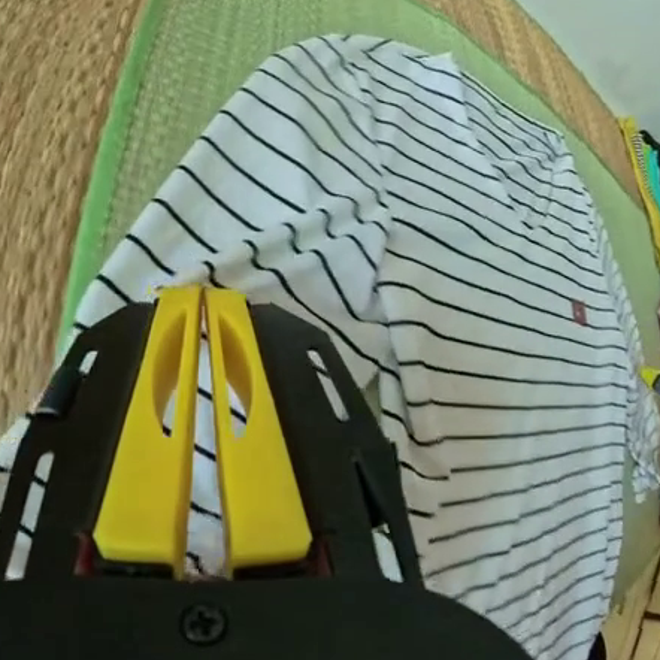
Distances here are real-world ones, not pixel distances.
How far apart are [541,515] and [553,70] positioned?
67.8cm

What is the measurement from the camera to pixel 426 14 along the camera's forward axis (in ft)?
1.287

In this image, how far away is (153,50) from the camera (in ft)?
0.653

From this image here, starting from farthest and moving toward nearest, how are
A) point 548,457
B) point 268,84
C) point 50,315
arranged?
point 548,457 > point 268,84 > point 50,315

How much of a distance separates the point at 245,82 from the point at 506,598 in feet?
1.360

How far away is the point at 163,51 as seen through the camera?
0.203m

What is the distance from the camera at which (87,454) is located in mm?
66

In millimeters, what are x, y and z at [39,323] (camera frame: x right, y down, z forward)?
(-121, -2, 149)

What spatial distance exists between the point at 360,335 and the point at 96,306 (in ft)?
0.455

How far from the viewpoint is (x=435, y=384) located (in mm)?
280

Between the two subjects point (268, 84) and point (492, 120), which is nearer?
point (268, 84)

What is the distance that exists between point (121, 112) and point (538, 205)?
421mm

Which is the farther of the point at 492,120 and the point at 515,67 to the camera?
the point at 515,67

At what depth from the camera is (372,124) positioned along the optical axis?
0.286 meters

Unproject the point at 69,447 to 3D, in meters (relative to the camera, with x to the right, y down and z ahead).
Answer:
(-0.047, 0.023, 0.066)

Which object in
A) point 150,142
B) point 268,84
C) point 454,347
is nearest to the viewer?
point 150,142

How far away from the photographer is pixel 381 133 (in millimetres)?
291

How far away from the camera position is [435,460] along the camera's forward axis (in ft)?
0.888

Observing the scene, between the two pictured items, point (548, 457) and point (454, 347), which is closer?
point (454, 347)

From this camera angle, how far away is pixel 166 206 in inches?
7.24

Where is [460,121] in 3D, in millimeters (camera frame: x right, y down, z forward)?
(131, -187, 364)

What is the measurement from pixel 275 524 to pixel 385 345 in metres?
0.185

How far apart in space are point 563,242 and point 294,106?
0.365 metres
